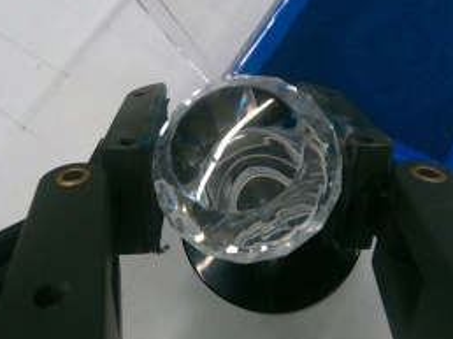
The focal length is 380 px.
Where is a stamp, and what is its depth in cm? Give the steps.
Location: (248, 167)
Opposite edges: (155, 165), (342, 175)
Apparent size = √((342 − 155)² + (175 − 165)²) = 187 px
True size ≈ 4.1 cm
Distance from the camera = focal length × true size / apparent size = 380 × 4.1 / 187 = 8.3 cm
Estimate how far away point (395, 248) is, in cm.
7.5
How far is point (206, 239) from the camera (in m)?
0.079
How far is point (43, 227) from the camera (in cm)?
6.3
